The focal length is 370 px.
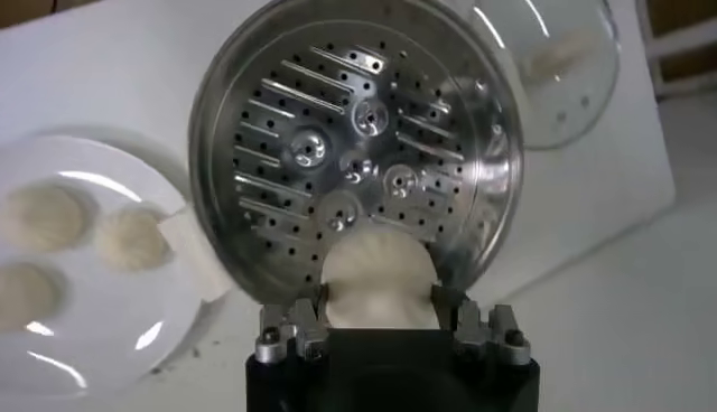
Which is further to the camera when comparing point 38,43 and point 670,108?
point 670,108

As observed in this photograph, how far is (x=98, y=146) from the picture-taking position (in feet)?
1.405

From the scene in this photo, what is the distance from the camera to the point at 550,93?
57.6 cm

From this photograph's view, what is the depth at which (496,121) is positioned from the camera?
14.09 inches

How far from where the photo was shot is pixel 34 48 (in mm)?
426

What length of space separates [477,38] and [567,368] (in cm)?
37.7

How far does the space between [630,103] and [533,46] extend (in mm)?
212

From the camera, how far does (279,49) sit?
33.9cm

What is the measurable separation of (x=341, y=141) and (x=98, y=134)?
1.030 feet

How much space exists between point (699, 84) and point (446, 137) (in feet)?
5.021

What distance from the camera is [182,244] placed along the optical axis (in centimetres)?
30.9

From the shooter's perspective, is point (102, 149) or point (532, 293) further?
point (532, 293)

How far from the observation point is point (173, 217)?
1.001 ft

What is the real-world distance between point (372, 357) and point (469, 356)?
39 millimetres

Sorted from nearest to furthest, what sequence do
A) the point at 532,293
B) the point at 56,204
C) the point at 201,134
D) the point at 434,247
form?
the point at 201,134, the point at 434,247, the point at 56,204, the point at 532,293

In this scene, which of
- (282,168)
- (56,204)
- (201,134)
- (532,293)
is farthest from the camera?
(532,293)

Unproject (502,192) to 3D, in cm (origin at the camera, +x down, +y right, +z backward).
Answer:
(-1.8, 13.8, -36.6)

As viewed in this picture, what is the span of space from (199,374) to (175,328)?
3.06 inches

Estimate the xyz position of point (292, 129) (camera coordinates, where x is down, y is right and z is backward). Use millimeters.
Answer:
(-78, -67, -357)

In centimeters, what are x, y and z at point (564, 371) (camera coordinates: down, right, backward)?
(18.6, 23.4, -42.8)

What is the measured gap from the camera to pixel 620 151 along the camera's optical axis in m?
0.624

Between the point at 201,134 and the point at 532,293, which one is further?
the point at 532,293

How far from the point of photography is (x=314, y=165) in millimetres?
364
